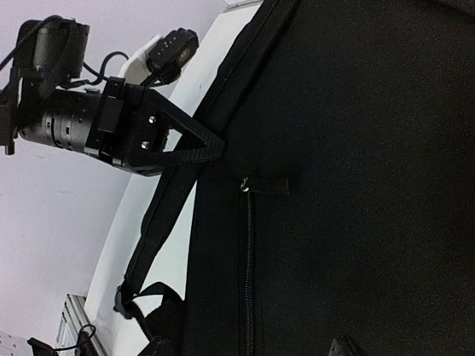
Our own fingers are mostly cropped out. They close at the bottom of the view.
**Question:** What is the projected distance from the fingertips to the bag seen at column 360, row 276 along the approach direction in cm? Digits only.
**Answer:** 6.5

**Question:** sideways move needed to align with the bag in cm? Digits only. Use signs: + is right.
**Answer:** 6.0

